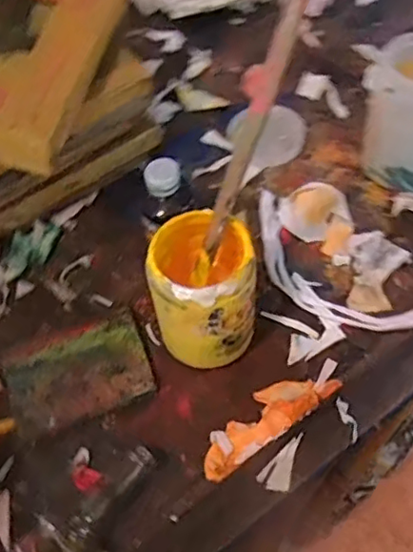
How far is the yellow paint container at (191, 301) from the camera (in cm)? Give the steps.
Opposite edges: (202, 209), (202, 370)
Actual size ≈ 15.2 cm
Size in pixels = 370 - 209 = 161 px
Focal length ≈ 600 px
Depth = focal length · actual size / size in pixels = 600 · 15.2 / 161 = 56.6 cm
